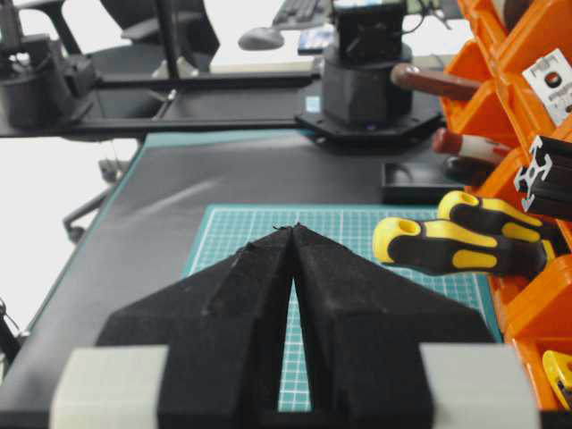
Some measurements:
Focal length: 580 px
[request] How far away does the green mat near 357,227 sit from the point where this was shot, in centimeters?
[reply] 57.6 centimeters
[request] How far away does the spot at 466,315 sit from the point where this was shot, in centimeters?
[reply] 7.7 centimeters
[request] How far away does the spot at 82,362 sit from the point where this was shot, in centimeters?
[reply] 6.9 centimeters
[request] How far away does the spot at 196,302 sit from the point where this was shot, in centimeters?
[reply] 8.4 centimeters
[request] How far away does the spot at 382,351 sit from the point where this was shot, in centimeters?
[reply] 7.0 centimeters
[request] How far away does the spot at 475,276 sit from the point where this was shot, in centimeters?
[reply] 51.7 centimeters
